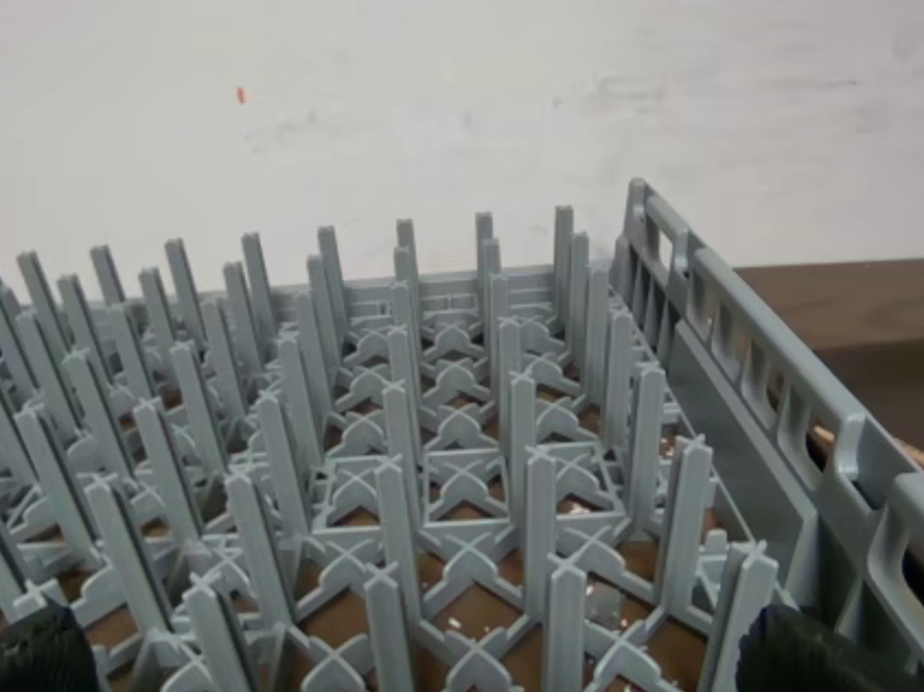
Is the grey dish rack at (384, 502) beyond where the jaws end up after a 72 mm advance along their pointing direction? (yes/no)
yes
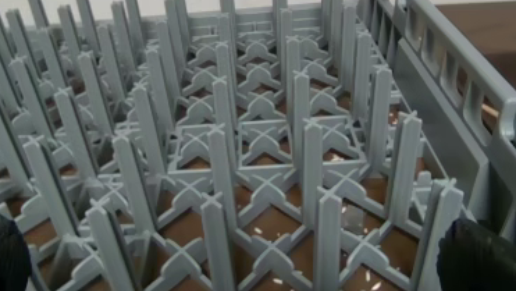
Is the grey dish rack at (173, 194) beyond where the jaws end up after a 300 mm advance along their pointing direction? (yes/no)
no
